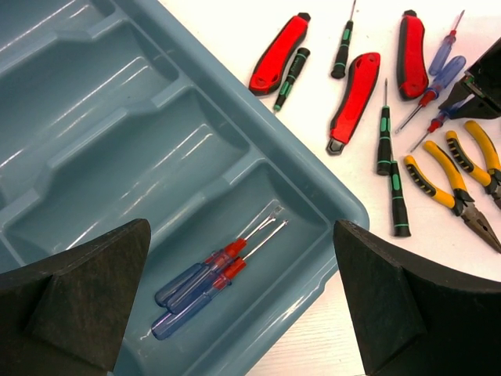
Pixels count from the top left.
Query: Compared with panning left, does panning the camera right carry less or more chance of the red-handled cutter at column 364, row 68 blocking the middle of the view?
Result: more
Query: Sliding the camera sideways to centre the red-handled cutter, which way should it move, left or right?
Result: right
Query: Suppose the picture is rotated 270 degrees clockwise. Is the tray at column 127, row 124 then in the top or bottom half?
Result: bottom
